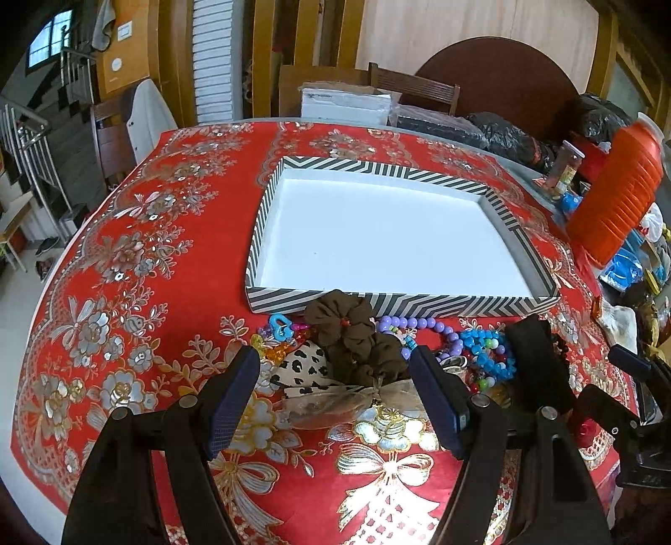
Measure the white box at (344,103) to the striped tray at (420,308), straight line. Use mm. They're about 661 millimetres apart.
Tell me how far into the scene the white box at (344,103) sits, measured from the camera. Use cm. Approximately 60.2 centimetres.
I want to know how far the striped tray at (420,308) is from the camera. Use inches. The camera is 8.0 inches from the striped tray at (420,308).
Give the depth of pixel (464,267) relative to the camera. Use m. It's roughly 0.269 metres from the lens.
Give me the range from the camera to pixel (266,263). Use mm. It's roughly 240 millimetres from the lens.
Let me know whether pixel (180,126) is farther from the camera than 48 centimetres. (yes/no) Yes
